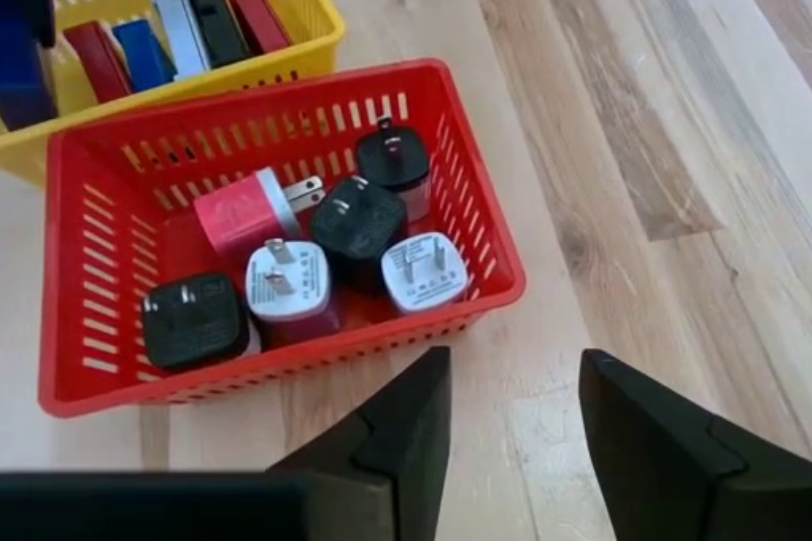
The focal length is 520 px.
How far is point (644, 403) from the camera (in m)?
0.08
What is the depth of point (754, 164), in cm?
27.4
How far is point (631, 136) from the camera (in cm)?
27.8
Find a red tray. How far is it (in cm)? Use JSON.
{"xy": [139, 161], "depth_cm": 21.2}
